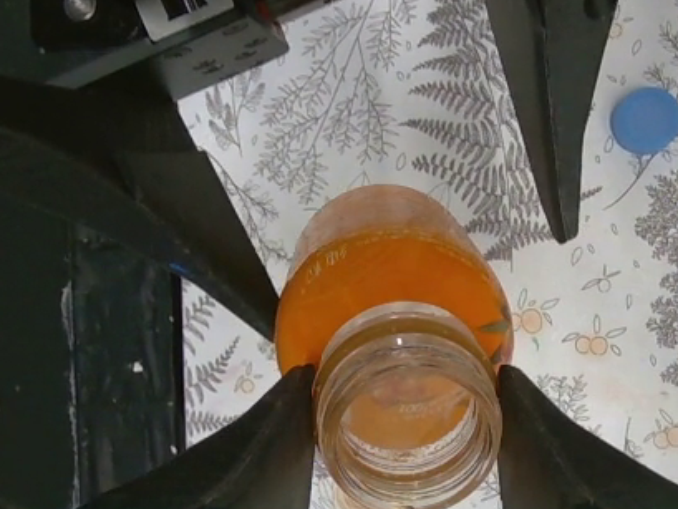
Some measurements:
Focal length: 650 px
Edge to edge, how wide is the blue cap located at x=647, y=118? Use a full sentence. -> The real-world width of the blue cap located at x=647, y=118 is close to 4 centimeters.
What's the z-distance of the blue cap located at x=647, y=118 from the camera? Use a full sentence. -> Along the camera's viewing axis, the blue cap located at x=647, y=118 is 33 centimeters out.
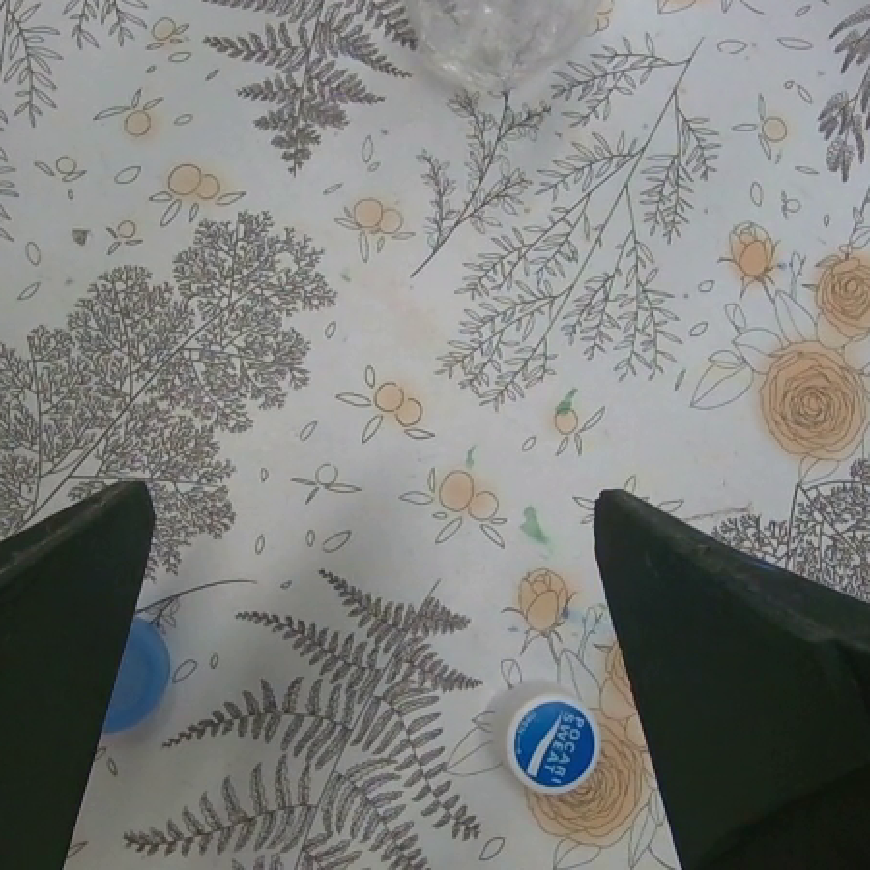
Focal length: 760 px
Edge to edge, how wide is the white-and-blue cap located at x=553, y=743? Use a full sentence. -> The real-world width of the white-and-blue cap located at x=553, y=743 is close to 3 centimeters.
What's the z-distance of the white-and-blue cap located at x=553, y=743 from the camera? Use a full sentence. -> Along the camera's viewing axis, the white-and-blue cap located at x=553, y=743 is 22 centimeters out.
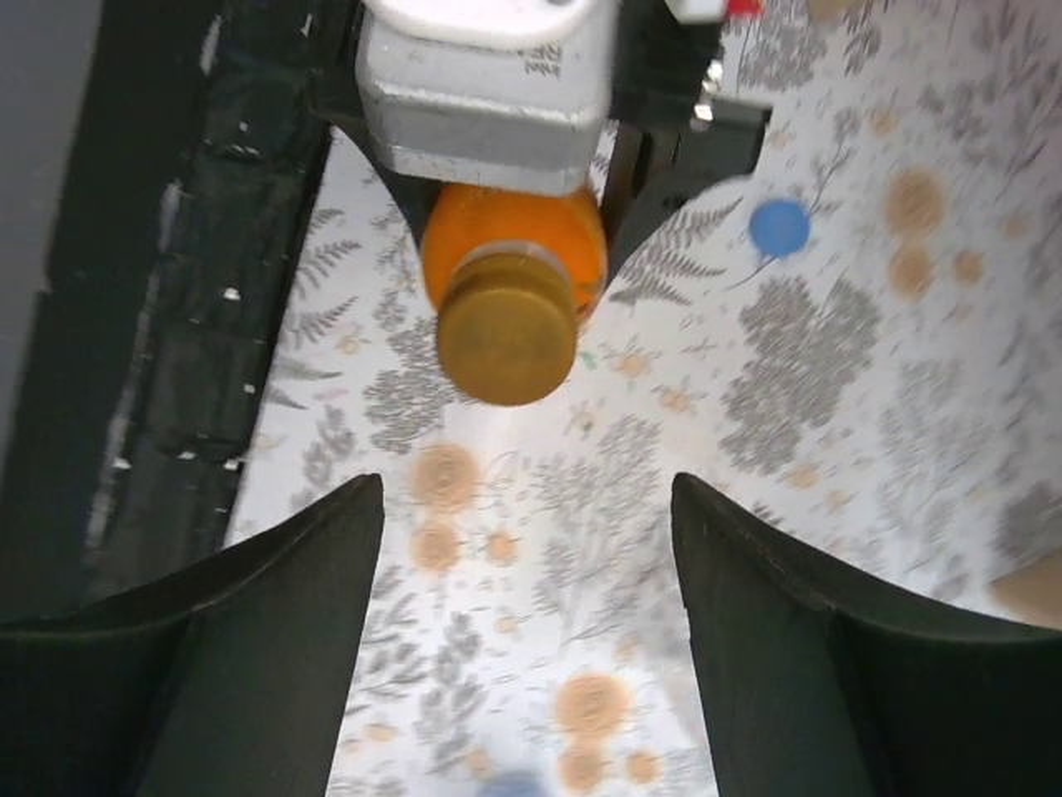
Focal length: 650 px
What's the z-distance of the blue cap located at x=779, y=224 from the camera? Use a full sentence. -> Along the camera's viewing axis, the blue cap located at x=779, y=224 is 38 centimeters out.
